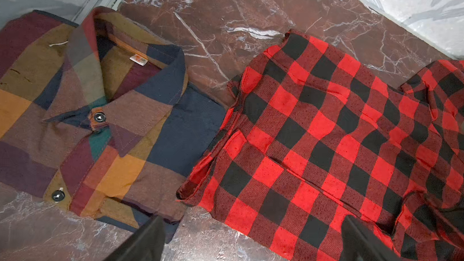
Question: In which lateral direction, left or right, does the black button at column 59, row 195 sit relative to the gripper?
Answer: Left.

Question: Tell me the along-axis distance from the gripper's tips to the plaid shirt at column 100, row 127. No need to be exact.
Answer: Around 15 cm.

Question: What lateral correction lines the TCP up with the plaid shirt at column 100, row 127? No need to be exact.
Answer: 19 cm to the left.

Question: How far in front of the end effector tip, along its axis, is the black button at column 59, row 195? No need to be exact.
Answer: Around 11 cm.

